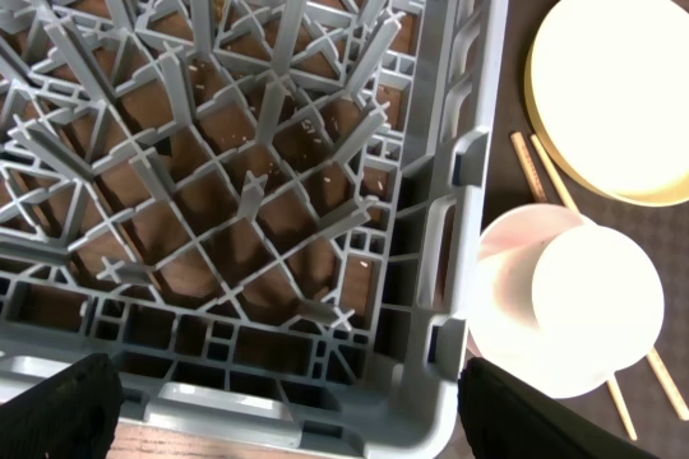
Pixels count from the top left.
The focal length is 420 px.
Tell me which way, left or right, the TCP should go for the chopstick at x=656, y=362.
From what I can see, right.
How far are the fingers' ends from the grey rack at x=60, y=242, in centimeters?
21.0 centimeters in a straight line.
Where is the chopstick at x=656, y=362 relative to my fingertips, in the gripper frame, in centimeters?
It's 28.1 centimeters right, 15.7 centimeters down and 16.7 centimeters forward in the gripper's frame.
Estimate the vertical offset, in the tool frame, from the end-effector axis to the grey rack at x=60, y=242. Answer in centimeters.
Move 4.5 centimeters down.
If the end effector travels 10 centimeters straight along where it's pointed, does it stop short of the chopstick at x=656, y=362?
Yes.
